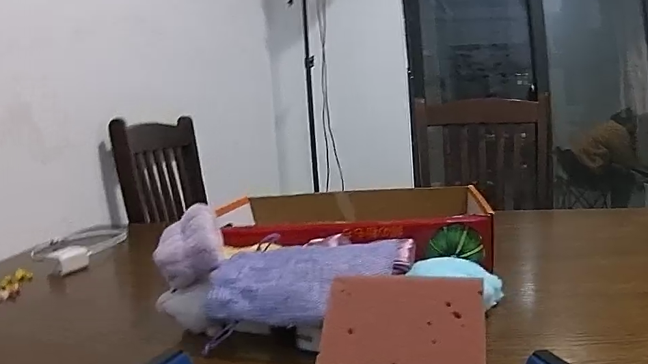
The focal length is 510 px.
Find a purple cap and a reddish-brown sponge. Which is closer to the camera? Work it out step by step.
Purple cap: pixel (189, 268), depth ≈ 38.6 cm
Reddish-brown sponge: pixel (404, 333), depth ≈ 29.7 cm
Depths: 29.7 < 38.6
Closer: reddish-brown sponge
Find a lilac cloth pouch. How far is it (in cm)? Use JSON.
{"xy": [305, 282], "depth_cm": 36.3}
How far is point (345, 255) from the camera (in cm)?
38.2
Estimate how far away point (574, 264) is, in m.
0.528
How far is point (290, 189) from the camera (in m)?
2.252
